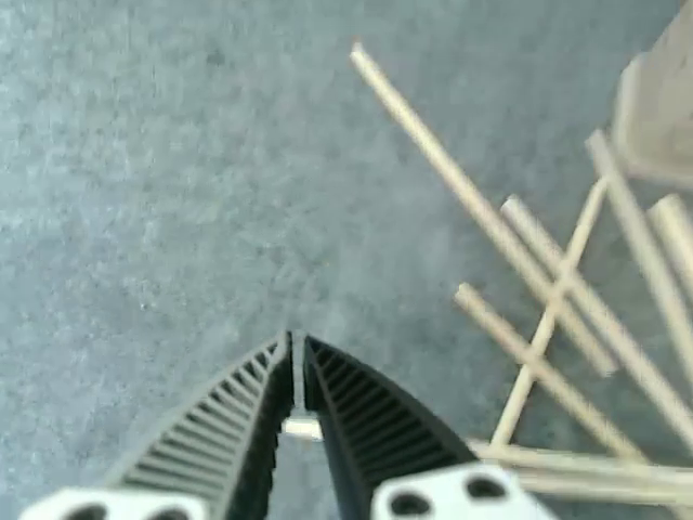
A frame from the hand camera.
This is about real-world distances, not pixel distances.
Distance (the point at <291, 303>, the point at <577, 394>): 13.1 cm
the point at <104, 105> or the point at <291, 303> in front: the point at <291, 303>
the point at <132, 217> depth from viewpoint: 24.3 cm
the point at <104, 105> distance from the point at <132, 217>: 6.9 cm
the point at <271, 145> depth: 25.2 cm
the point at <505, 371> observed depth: 21.5 cm
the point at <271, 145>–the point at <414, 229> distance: 8.6 cm
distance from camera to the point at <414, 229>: 23.5 cm
